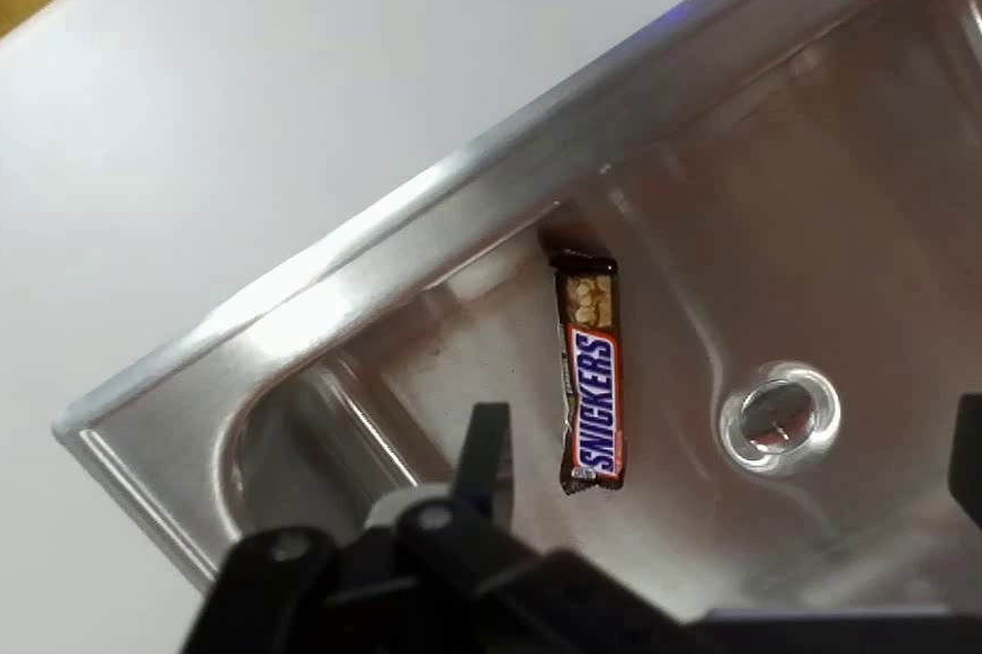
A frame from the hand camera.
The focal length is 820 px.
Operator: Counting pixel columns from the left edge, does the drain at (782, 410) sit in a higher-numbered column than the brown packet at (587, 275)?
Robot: Yes.
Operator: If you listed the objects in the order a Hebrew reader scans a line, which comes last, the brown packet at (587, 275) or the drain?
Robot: The brown packet.
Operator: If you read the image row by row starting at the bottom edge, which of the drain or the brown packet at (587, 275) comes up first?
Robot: The drain.
